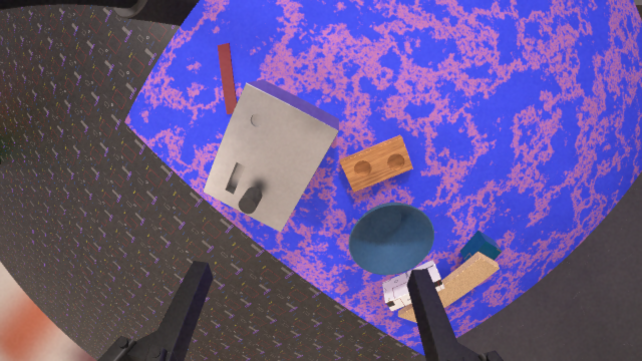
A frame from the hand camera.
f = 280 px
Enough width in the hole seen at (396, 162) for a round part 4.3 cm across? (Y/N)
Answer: N.
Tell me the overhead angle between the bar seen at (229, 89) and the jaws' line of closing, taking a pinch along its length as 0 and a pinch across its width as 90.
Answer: 83°.
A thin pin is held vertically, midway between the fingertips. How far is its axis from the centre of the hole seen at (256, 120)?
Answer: 9.0 cm.
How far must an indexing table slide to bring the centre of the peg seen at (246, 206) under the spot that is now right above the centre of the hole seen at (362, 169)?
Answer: 14.8 cm.
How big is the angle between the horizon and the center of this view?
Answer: 66°.
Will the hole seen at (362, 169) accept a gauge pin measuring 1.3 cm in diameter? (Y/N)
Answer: Y.
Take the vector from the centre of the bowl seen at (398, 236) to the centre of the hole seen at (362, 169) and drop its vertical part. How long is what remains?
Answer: 10.2 cm.
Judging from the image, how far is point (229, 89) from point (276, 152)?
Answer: 13.7 cm.
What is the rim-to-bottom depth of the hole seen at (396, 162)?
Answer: 1.0 cm.
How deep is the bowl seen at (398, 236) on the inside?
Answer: 6.6 cm.
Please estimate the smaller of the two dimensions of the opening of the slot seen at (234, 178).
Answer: 1.3 cm.
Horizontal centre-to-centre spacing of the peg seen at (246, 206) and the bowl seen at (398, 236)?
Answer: 20.8 cm.
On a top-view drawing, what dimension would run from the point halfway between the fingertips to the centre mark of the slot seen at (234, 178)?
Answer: 13.3 cm.
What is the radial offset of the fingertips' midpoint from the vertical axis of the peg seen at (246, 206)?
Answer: 12.2 cm.
